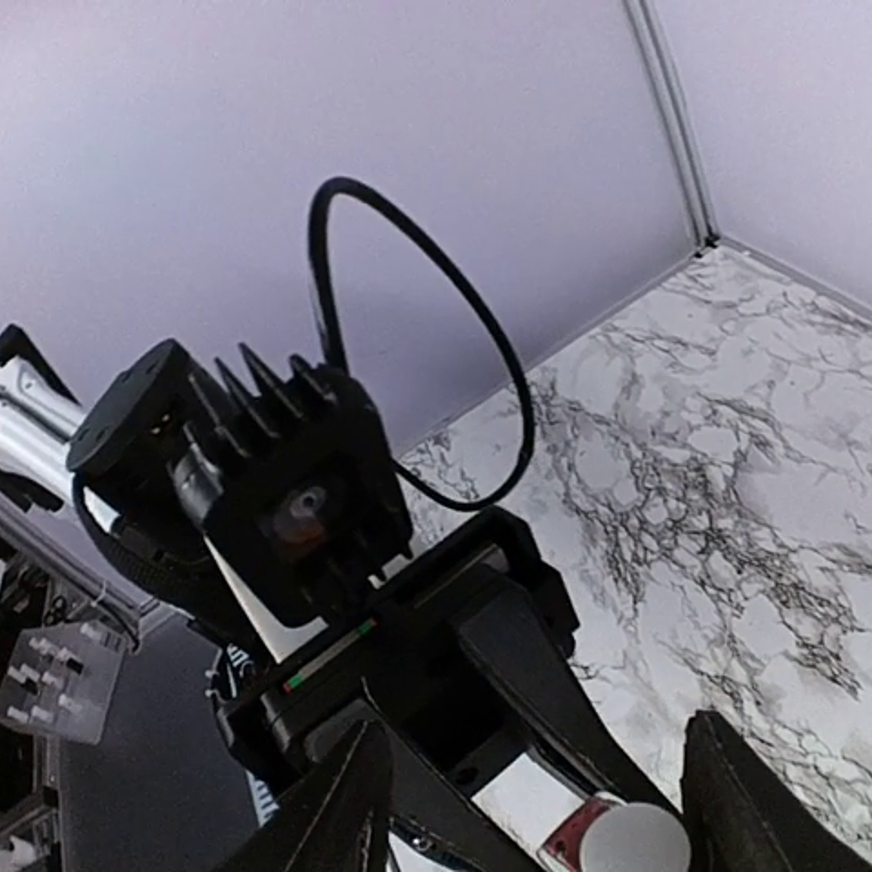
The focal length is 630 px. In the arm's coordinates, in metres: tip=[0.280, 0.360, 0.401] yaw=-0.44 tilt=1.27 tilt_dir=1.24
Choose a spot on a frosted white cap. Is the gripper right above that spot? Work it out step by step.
Frosted white cap: at (631, 836)
Spot straight below the gripper: (589, 787)
Error right in the picture ≈ 0.015 m
Error up in the picture ≈ -0.016 m
Picture right, in the arm's axes = (cos(yaw), sin(yaw)) = (cos(-0.44), sin(-0.44)) = (0.905, -0.426)
Picture up, in the arm's axes = (-sin(yaw), cos(yaw)) = (0.426, 0.905)
Move = error right × picture right + error up × picture up = 0.015 × (0.905, -0.426) + (-0.016) × (0.426, 0.905) = (0.007, -0.021) m
New position = tip + move = (0.280, 0.360) + (0.007, -0.021) = (0.287, 0.339) m
Length of the move = √(0.007² + (-0.021)²) = 0.022 m
Lined up (within 0.02 m)? 0.022 ≥ 0.02, so no
